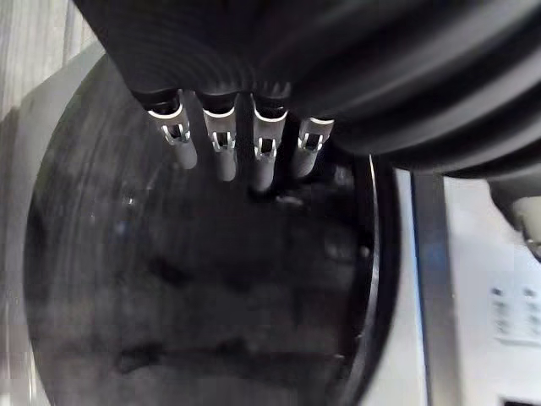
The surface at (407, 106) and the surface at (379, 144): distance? approx 1.3 cm
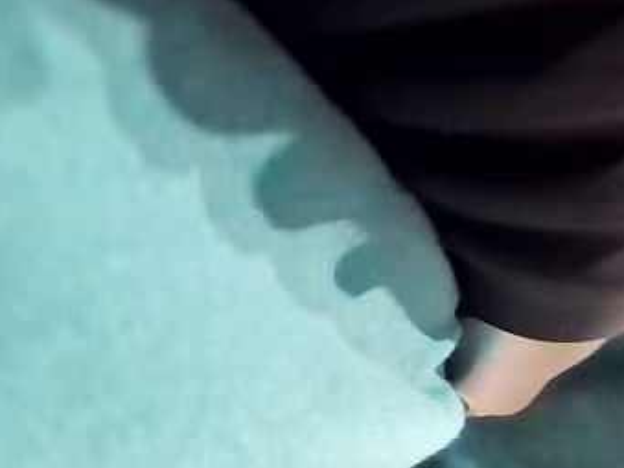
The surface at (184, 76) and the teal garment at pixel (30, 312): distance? approx 3.5 cm
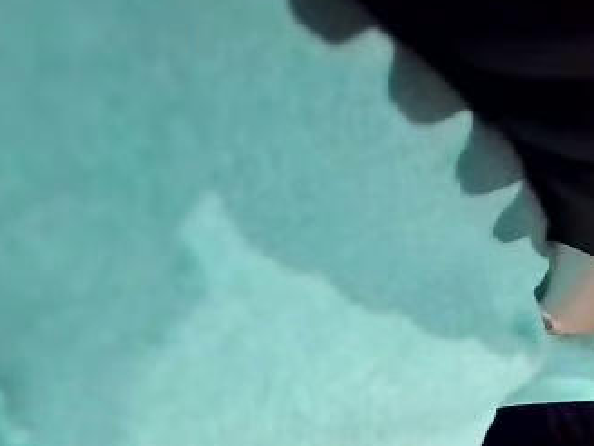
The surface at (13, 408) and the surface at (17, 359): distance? approx 0.6 cm
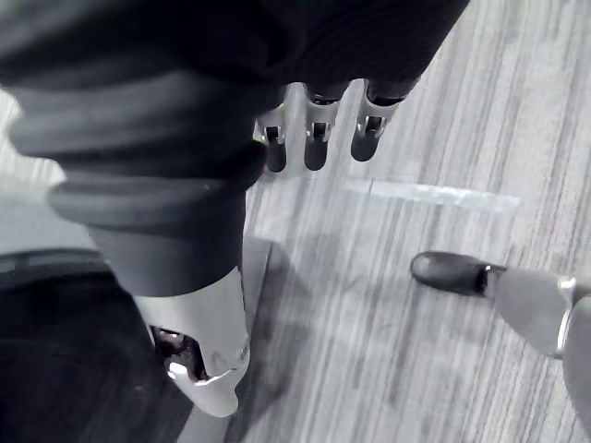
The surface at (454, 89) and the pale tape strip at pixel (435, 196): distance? approx 21.2 cm
